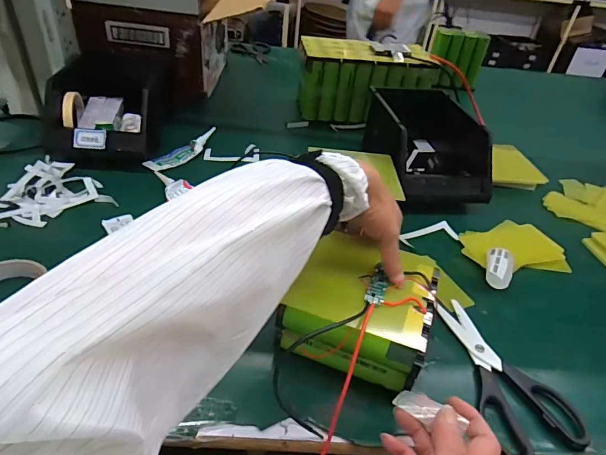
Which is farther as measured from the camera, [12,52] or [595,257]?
[12,52]

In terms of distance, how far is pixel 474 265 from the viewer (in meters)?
0.559

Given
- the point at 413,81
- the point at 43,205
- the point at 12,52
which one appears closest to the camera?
the point at 43,205

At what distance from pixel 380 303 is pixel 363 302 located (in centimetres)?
1.6

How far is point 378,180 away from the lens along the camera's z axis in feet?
1.327

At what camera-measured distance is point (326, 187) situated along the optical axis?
33.9 centimetres

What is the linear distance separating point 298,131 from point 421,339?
593 millimetres

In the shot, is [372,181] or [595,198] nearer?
[372,181]

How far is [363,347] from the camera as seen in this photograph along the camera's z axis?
381 millimetres

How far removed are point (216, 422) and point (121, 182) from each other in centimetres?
43.3

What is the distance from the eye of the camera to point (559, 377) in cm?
44.6

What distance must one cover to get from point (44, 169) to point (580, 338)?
2.575ft

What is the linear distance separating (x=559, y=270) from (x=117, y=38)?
904mm

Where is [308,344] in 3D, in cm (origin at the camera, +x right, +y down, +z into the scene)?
(0.5, 11.1, 39.1)

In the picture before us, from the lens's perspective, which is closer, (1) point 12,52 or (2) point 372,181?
(2) point 372,181

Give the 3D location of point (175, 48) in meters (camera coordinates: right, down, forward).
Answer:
(-0.257, -0.360, 0.834)

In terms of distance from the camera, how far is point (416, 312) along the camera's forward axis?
402mm

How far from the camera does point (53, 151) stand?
0.660m

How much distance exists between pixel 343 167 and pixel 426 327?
6.73 inches

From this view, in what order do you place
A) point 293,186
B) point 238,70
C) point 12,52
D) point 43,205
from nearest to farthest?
point 293,186 < point 43,205 < point 12,52 < point 238,70

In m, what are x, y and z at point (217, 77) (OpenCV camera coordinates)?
(-0.210, -0.366, 1.010)

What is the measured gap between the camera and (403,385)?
39.0cm

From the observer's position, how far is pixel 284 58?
47.73 inches
